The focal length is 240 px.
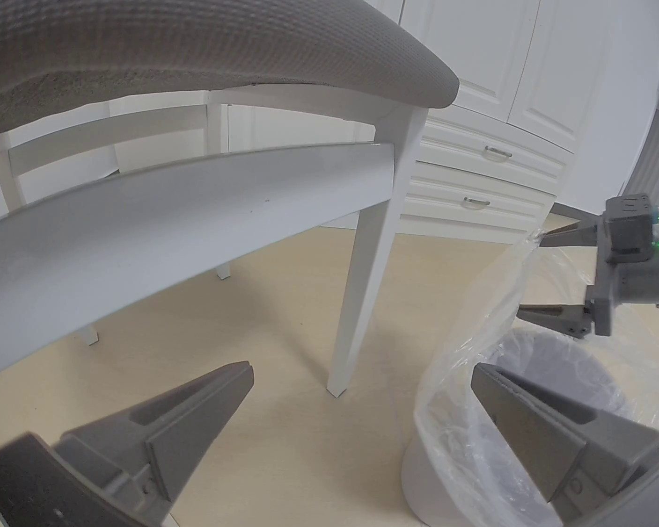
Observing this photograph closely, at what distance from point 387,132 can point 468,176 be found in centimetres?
68.1

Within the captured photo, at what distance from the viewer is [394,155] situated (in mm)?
146

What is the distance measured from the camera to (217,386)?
0.07 metres

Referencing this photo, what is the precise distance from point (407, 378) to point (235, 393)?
1.331ft

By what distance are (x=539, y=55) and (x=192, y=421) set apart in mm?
980

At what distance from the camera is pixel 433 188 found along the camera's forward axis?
69.4cm

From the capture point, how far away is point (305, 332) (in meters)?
0.47

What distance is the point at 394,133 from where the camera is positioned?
14.0cm

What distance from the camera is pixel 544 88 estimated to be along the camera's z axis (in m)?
0.45

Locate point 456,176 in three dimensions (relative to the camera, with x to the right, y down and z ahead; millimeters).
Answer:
(392, -273, 663)

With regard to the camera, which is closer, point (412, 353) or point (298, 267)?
point (412, 353)

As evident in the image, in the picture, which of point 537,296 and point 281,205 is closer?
point 281,205

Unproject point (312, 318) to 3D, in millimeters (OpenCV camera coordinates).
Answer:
(-36, 115, 504)

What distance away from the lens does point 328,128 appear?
1.914ft

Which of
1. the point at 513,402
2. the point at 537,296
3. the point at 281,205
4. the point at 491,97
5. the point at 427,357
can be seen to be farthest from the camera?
the point at 537,296

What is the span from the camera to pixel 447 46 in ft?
1.41

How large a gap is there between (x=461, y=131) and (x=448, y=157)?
8.8 centimetres

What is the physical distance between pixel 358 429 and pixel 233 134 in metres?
0.72

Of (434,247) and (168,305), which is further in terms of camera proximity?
(434,247)

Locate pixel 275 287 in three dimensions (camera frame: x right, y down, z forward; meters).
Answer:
(-0.125, 0.056, 0.560)

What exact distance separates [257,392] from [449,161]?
29.47 inches

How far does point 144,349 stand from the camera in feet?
1.28

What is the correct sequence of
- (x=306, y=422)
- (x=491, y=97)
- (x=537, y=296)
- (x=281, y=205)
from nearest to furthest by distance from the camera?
(x=281, y=205) < (x=306, y=422) < (x=491, y=97) < (x=537, y=296)
